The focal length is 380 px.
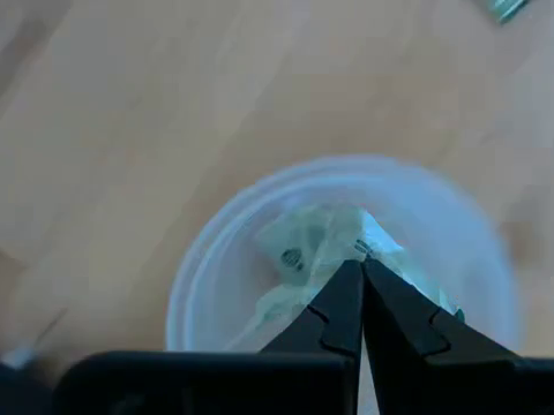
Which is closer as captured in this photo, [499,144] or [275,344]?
[275,344]

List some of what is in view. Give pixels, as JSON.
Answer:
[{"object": "clear round bin", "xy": [201, 277]}]

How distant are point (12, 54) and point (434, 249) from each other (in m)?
0.219

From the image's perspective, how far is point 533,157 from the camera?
0.187 metres

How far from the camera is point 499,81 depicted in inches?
7.20

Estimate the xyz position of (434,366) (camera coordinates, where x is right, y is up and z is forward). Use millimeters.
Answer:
(22, -23, 51)

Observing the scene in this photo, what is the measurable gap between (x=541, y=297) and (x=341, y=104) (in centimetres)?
15.5

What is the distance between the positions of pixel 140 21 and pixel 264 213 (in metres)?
0.105

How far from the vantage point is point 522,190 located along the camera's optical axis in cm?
18.8

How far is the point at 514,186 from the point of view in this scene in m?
0.188

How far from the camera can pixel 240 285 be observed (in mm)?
189

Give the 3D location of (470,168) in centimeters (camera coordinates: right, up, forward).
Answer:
(10.1, 2.0, 18.7)

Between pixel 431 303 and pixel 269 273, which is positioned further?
pixel 269 273

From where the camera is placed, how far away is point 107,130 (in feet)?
0.594

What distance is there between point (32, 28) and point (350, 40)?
0.469 feet

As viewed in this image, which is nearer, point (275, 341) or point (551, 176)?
point (275, 341)

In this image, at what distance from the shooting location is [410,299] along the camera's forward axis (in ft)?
0.245

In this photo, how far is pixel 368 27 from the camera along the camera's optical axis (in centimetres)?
17.9
